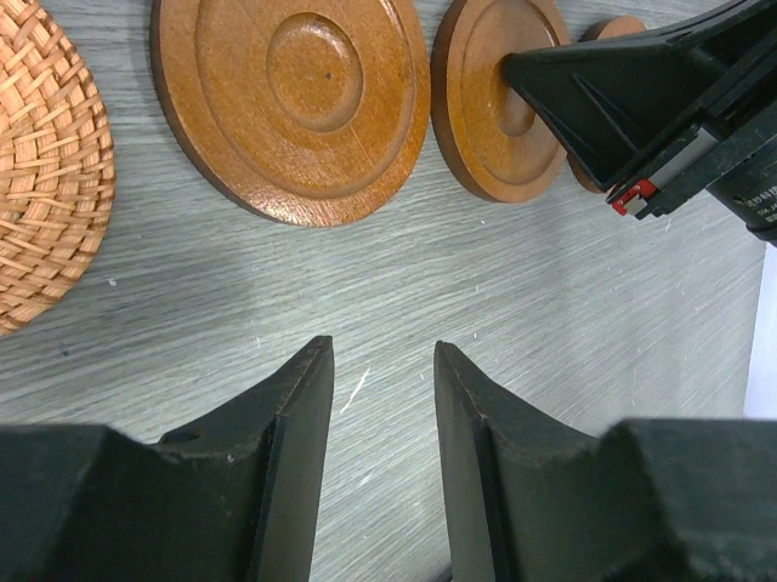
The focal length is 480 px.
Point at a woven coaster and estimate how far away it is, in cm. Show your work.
Pixel: (57, 176)
Opposite edges: (57, 26), (57, 300)
Span in pixels = 300 - 26 = 274 px
Physical span ≈ 7.4 cm
Distance from the camera = focal length · physical span / span in pixels = 480 · 7.4 / 274 = 13.0 cm
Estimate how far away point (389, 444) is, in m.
0.239
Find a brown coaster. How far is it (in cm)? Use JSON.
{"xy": [624, 24], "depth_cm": 29.0}
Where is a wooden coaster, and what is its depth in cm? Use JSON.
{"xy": [295, 100], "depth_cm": 17.2}
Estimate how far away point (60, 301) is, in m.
0.140
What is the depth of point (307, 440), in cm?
10.1
